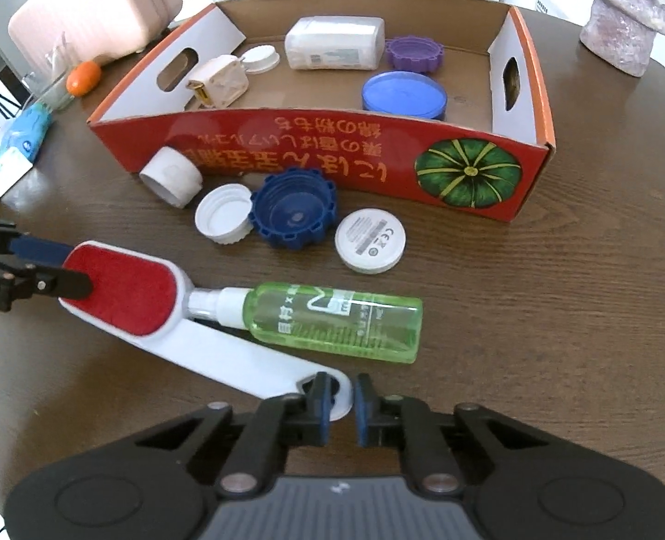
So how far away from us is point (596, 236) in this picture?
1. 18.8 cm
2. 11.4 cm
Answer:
1.
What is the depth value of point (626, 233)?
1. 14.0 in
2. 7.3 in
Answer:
2.
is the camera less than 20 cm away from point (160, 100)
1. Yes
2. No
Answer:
2.
